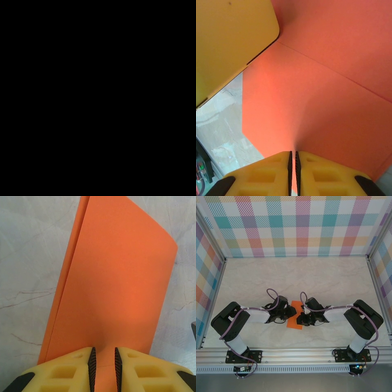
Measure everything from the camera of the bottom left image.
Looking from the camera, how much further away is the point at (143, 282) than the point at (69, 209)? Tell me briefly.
Estimated 4.2 centimeters.

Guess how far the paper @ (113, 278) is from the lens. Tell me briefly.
Depth: 9.5 centimeters.

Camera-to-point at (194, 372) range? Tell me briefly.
Roughly 24.2 centimeters from the viewpoint.

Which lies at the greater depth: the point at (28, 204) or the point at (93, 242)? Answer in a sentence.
The point at (93, 242) is the farther one.

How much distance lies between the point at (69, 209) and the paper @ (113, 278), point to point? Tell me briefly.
4.2 centimeters

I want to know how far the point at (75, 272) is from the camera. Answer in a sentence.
The depth is 7.9 centimeters.

